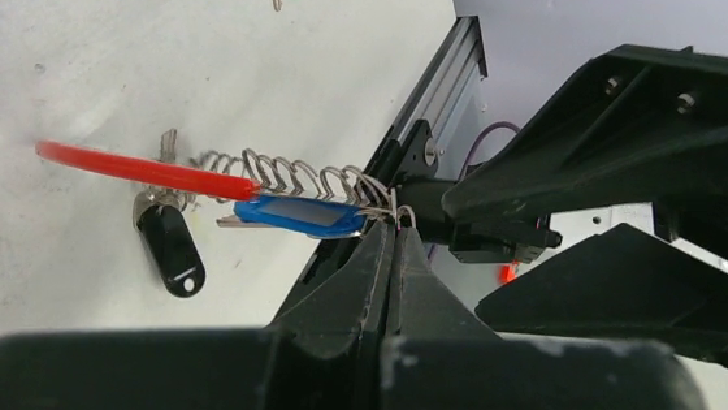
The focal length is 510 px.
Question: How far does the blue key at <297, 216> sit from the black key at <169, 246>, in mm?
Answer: 111

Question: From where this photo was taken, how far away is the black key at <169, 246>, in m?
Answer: 0.25

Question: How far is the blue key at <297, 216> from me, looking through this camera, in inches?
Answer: 7

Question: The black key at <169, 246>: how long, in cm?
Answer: 5

